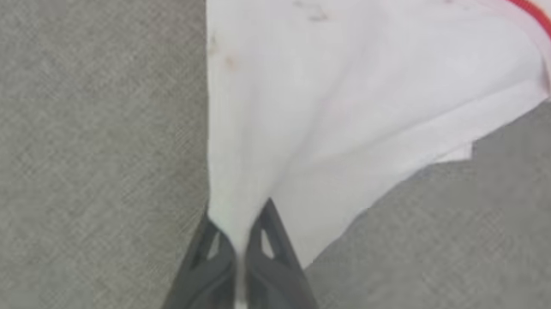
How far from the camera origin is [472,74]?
0.536 feet

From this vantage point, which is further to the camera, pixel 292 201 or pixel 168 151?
pixel 168 151

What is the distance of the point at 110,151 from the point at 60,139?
2.3cm

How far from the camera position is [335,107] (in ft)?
0.505

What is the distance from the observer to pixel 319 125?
0.149 m

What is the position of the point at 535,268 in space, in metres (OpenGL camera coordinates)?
(0.105, -0.046, -0.170)

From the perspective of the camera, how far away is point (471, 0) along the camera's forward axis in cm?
17.0

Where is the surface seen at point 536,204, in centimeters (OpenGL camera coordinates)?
(10.6, -2.0, -17.3)

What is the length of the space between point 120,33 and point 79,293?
111mm

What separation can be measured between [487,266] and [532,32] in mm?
94

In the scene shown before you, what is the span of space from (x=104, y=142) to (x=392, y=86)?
0.118 meters

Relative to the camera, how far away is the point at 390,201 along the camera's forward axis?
0.559 feet

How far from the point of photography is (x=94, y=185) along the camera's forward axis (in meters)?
0.171

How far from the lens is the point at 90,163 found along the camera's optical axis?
0.172 metres

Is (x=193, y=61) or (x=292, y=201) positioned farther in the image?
(x=193, y=61)

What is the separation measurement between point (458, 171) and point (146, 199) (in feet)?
0.418

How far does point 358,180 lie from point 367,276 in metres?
0.040

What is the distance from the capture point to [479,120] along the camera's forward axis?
167 mm

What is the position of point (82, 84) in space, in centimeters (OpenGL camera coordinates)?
(-8.3, 3.0, -17.8)

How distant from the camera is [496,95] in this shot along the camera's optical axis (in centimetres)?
16.8
